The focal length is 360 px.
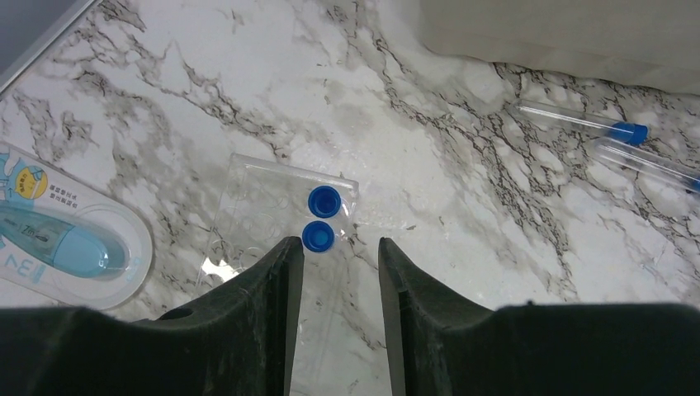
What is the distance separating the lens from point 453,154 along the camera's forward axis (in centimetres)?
23.5

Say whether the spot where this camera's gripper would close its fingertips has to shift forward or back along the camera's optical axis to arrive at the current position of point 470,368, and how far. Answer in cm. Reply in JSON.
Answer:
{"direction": "back", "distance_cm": 10.3}

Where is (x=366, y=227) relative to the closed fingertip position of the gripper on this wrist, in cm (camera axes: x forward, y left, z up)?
(8.1, -1.5, 0.2)

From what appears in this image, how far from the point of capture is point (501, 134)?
236mm

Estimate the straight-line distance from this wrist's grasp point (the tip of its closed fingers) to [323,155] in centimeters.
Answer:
10.2

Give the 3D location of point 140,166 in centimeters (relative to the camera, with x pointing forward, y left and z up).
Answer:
(24.0, 14.3, 2.3)

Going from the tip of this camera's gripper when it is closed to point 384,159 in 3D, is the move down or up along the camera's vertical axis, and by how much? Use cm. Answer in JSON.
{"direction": "up", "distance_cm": 4.6}

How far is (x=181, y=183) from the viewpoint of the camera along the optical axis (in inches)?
9.35

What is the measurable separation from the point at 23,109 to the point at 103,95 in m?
0.06

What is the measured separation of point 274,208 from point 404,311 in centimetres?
16.5

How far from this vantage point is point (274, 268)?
0.350ft

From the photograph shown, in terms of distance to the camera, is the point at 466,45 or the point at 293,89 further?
the point at 293,89

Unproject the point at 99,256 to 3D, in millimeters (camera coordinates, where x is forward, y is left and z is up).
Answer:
(214, 153, -34)

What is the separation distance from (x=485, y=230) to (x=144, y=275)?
22.1 centimetres

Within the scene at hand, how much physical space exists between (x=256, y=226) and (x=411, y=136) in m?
0.12

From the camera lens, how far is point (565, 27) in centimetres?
17.7

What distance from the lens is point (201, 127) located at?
0.795ft

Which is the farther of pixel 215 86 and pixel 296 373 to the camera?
pixel 215 86

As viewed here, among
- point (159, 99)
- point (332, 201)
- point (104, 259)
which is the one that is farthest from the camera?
point (159, 99)

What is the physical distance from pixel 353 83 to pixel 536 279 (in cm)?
17.4

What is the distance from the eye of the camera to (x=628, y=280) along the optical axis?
0.728 ft

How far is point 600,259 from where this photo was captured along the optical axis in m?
0.22

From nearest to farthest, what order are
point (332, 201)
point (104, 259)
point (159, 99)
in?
point (332, 201)
point (104, 259)
point (159, 99)

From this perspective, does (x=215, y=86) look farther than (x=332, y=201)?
Yes

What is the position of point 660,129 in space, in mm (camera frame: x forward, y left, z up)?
(234, -204, 47)

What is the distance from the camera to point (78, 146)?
0.24 meters
